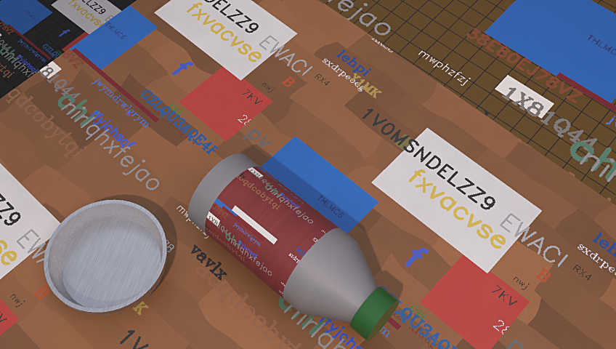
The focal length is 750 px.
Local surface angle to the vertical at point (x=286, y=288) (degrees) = 23
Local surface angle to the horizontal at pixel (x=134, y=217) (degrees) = 70
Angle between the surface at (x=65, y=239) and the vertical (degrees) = 18
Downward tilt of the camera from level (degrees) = 60
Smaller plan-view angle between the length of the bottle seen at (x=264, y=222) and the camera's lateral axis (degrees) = 41
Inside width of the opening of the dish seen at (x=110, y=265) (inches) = 3
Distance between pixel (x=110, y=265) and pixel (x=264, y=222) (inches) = 4
